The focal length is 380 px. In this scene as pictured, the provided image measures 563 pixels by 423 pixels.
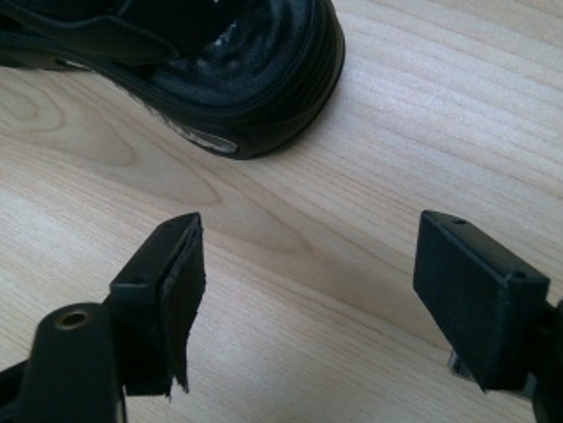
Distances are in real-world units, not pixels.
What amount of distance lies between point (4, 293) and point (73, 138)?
69mm

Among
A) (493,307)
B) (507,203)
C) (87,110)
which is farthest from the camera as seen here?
(87,110)

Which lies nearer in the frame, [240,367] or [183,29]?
[183,29]

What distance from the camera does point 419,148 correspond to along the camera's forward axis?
0.141 m

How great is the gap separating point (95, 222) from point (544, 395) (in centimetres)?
15.0

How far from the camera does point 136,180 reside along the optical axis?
0.152m

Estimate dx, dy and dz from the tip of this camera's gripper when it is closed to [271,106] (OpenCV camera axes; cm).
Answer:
(-1.1, -4.1, 0.7)

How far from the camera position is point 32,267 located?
15.3 cm

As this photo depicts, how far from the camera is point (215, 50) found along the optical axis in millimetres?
120

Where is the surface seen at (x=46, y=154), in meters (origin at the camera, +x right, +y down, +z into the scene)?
(-0.098, -0.024, 0.157)

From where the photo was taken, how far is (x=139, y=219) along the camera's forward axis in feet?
0.492

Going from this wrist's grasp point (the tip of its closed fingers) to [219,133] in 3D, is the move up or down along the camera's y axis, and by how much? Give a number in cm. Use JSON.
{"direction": "up", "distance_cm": 3.4}

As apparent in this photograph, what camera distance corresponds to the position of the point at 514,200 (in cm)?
13.5

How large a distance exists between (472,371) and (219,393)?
9.5 cm

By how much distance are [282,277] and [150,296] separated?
0.080 meters

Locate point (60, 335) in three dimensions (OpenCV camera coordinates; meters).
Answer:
(-0.036, 0.020, 0.061)

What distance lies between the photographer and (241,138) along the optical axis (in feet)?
0.418

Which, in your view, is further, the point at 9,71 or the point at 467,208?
the point at 9,71

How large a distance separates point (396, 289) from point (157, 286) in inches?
3.75

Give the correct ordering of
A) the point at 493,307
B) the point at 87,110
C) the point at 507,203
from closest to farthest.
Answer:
the point at 493,307 → the point at 507,203 → the point at 87,110

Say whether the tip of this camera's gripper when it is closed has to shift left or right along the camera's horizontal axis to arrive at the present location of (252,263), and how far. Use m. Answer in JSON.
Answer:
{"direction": "left", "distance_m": 0.019}

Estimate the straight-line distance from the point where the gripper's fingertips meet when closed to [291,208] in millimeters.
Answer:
33

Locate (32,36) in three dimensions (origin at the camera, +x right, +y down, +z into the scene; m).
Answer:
(-0.089, -0.063, 0.135)

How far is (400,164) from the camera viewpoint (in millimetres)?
141

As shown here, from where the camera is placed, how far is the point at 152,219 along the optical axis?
149 millimetres
